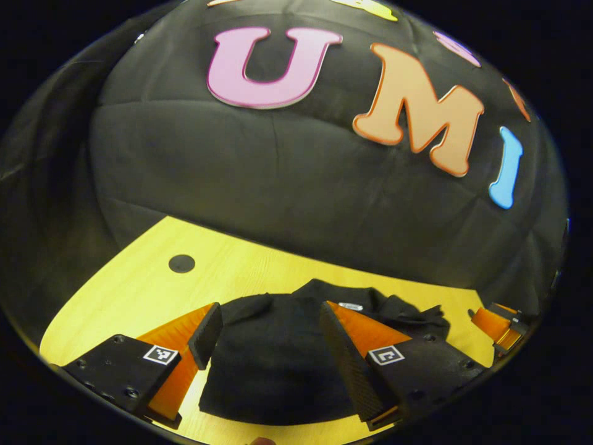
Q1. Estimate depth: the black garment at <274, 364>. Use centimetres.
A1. ~17 centimetres

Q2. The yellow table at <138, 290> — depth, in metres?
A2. ~0.21 metres

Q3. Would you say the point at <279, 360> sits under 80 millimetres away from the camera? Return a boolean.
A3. false

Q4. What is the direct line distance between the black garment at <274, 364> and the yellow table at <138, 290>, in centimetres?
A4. ~24 centimetres

